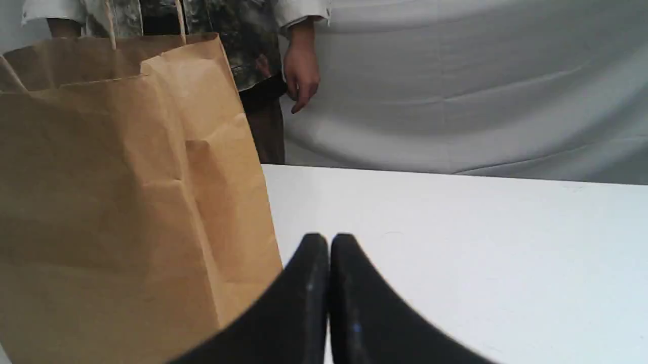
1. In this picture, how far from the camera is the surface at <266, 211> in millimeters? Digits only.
392
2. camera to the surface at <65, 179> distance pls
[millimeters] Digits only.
240
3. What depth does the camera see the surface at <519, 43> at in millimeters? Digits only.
743
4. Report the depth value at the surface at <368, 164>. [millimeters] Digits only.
951
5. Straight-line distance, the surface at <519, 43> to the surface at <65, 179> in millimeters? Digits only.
696
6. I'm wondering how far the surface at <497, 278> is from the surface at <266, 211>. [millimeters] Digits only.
251
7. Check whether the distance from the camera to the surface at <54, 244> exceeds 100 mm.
yes
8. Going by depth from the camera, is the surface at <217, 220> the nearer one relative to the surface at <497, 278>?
yes
